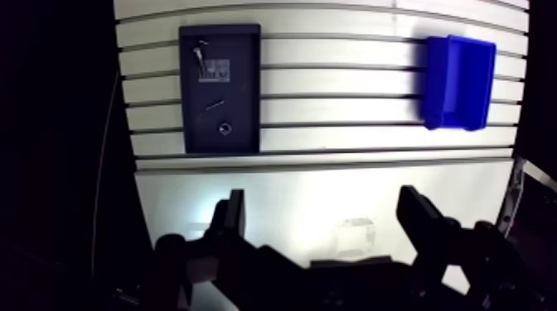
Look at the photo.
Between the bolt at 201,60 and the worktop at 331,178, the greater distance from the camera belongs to the worktop.
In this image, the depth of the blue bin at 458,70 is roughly 0.493 m.
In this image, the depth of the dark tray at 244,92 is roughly 0.506 m.
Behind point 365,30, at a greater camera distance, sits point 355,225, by 0.129 m.
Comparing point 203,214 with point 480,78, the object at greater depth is point 203,214.
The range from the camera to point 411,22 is 0.463 m.
